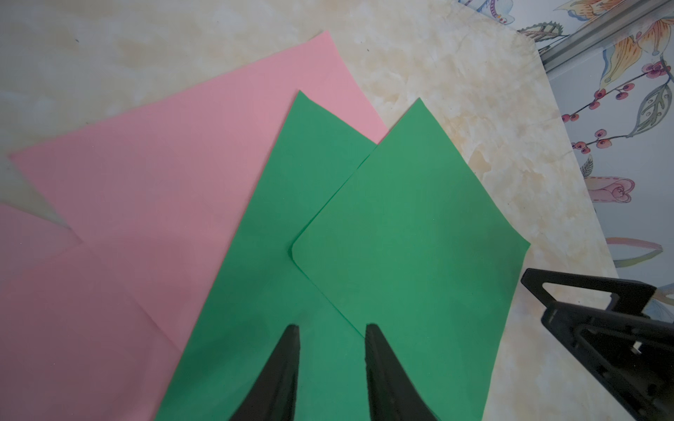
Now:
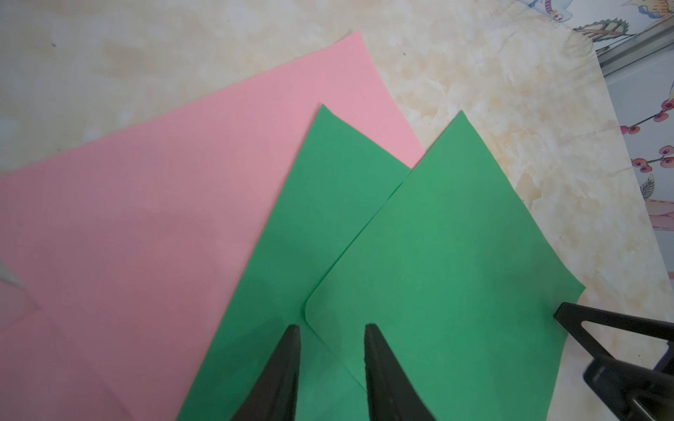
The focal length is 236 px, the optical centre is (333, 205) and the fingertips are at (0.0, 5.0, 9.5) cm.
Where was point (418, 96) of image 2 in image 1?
[381, 85]
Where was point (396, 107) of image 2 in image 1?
[362, 94]
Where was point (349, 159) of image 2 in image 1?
[323, 135]
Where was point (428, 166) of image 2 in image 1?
[391, 143]
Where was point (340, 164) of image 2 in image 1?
[316, 139]
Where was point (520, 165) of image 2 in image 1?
[471, 144]
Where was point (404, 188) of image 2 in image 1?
[371, 160]
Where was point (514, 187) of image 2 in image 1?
[467, 162]
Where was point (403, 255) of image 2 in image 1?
[373, 213]
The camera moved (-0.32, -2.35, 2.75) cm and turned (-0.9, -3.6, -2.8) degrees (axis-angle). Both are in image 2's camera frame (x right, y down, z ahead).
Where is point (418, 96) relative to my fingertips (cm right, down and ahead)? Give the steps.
Match in image 1: (381, 85)
Lens distortion: small
With the camera's turn undone = (381, 85) rotated by (0.9, 3.6, 2.8) degrees = (403, 81)
Disparity in x = 403 - 418 = -15 px
Pixels from centre = 403 - 333 = 70 px
Depth = (focal length * move right - pixels from centre * move ahead) / disparity = (236 * (-0.32) - 70 * 2.75) / (-15) = (-75.52 - 192.5) / (-15) = -268.02 / (-15) = 17.9 cm
Right of the camera: about 6.4 cm
Down from the camera: about -7.7 cm
Offset = (right, down, depth) - fingertips = (6.4, -7.7, 17.9) - (0.0, 5.0, 9.5) = (6.4, -12.7, 8.4) cm
If I closed now, would that point be between the fingertips? no
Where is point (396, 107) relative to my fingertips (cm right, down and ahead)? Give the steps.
Match in image 1: (362, 94)
Lens distortion: small, but non-square pixels can throw off triangulation
Estimated depth: about 16.3 cm
Right of the camera: about 4.3 cm
Down from the camera: about -6.3 cm
Offset = (right, down, depth) - fingertips = (4.3, -6.3, 16.3) - (0.0, 5.0, 9.5) = (4.3, -11.3, 6.8) cm
If I closed now, would that point be between the fingertips? no
